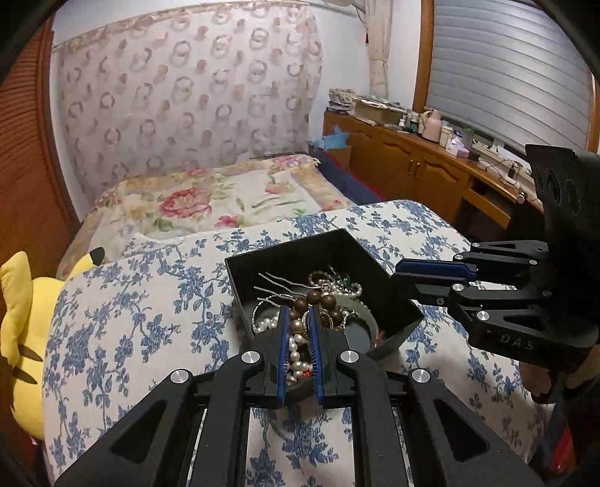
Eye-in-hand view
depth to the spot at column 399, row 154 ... 138.1 centimetres
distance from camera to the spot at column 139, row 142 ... 137.5 centimetres
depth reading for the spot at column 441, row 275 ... 13.6 centimetres
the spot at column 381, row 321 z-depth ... 21.4 centimetres
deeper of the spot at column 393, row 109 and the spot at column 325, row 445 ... The spot at column 393, row 109
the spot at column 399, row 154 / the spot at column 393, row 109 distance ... 40.1 centimetres
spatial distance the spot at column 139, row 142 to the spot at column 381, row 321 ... 205.4 centimetres
